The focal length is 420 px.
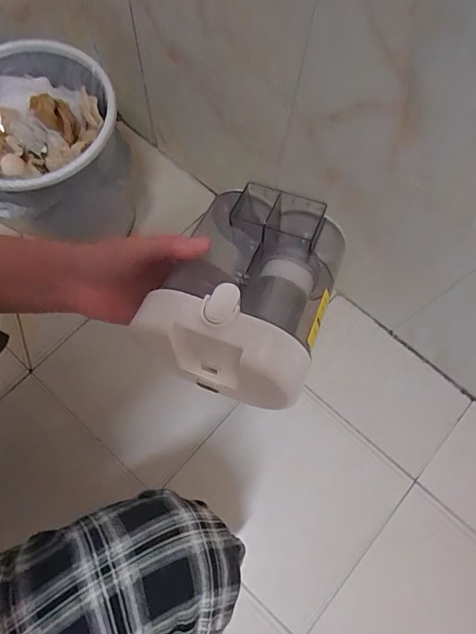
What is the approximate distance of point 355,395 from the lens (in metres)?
0.848

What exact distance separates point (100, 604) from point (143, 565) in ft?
0.116

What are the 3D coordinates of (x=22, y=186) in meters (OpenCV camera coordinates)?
(-0.266, -0.160, 0.522)

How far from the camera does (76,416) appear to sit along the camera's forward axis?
2.316ft

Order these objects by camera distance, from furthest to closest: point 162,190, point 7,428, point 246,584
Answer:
point 162,190 → point 7,428 → point 246,584

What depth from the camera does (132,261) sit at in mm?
301

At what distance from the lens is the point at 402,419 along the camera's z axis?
0.804 m

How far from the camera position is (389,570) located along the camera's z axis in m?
0.636

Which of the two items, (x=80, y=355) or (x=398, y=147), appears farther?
(x=80, y=355)

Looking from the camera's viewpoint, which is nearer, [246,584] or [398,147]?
[398,147]

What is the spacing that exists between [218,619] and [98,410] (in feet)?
1.577

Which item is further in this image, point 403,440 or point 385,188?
point 403,440

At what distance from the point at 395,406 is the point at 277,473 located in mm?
285

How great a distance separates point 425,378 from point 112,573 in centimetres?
65.5

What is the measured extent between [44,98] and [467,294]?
643mm

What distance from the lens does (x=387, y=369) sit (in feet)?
2.630

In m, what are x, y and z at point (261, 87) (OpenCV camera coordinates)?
(0.030, -0.291, 0.545)

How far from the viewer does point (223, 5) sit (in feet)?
1.591

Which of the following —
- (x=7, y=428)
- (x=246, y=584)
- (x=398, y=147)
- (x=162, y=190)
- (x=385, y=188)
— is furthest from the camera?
(x=162, y=190)

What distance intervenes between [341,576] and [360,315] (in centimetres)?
44.2

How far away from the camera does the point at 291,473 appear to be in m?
0.682

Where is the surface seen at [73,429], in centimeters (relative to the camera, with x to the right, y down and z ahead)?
(-27.8, 19.1, 69.9)

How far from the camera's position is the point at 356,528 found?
0.660 m
